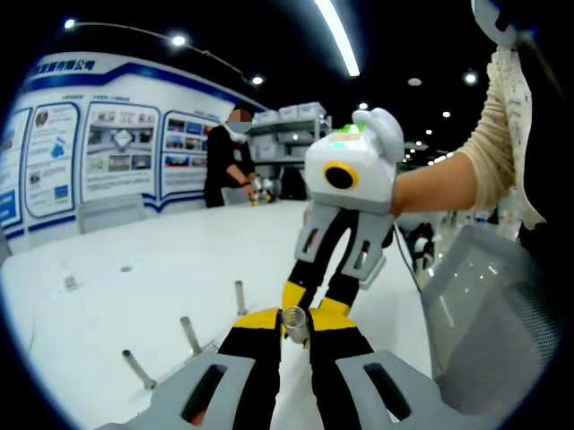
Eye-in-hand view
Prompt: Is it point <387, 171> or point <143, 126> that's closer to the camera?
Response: point <387, 171>

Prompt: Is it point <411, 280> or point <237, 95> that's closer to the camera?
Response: point <411, 280>

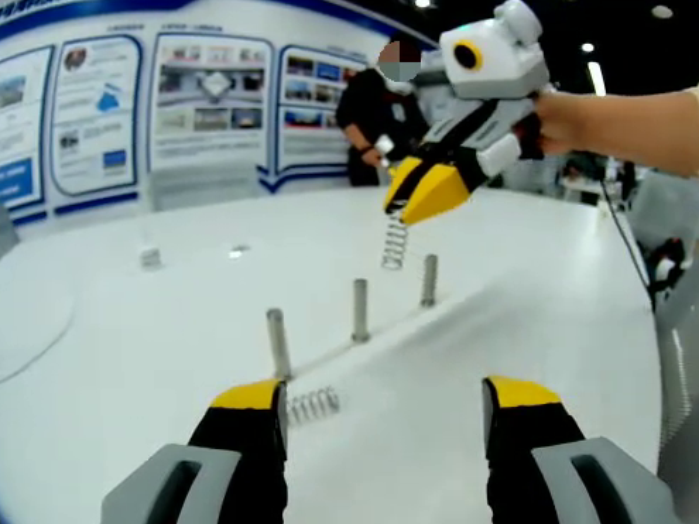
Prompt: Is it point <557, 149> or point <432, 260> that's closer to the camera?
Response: point <557, 149>

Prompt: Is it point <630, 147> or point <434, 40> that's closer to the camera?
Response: point <630, 147>

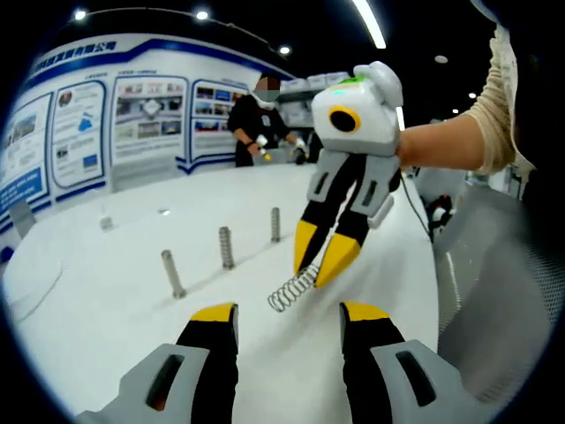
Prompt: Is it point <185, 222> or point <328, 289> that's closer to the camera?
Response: point <328, 289>

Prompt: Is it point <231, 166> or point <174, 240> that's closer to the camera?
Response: point <174, 240>

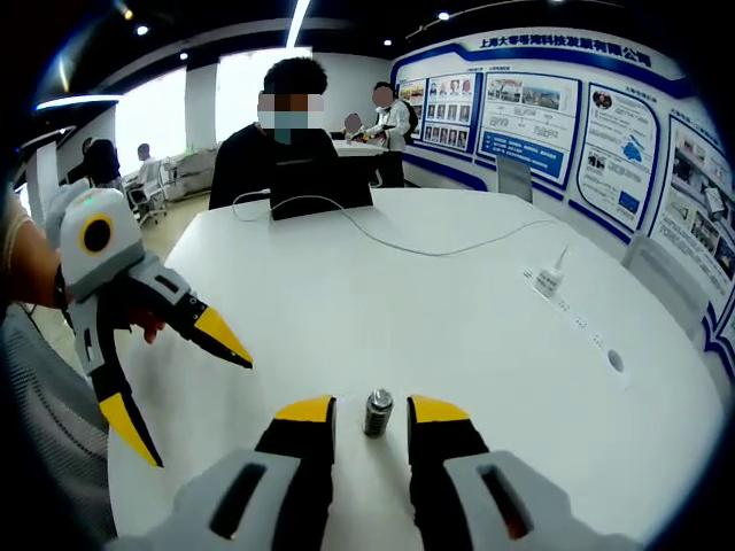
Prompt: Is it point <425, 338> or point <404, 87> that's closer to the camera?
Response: point <425, 338>

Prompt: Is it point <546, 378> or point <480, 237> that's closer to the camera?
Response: point <546, 378>

